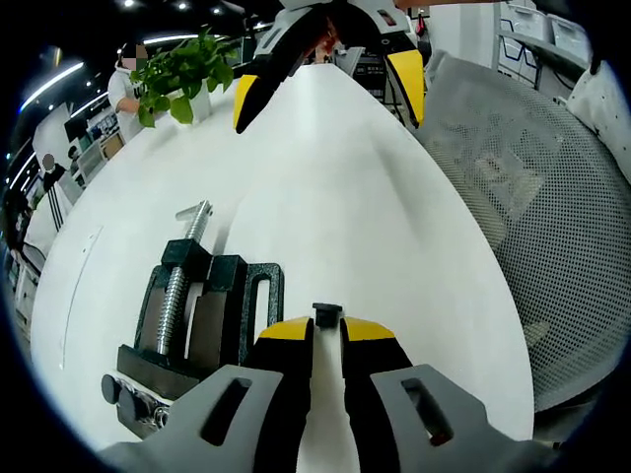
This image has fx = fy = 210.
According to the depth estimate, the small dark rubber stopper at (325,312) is 12 centimetres from the camera.
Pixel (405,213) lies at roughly 19 centimetres from the camera.
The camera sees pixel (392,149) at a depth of 27 centimetres.
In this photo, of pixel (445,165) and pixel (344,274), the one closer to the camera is pixel (344,274).
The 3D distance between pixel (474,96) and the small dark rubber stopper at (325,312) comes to 31 centimetres.
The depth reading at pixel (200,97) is 43 centimetres.
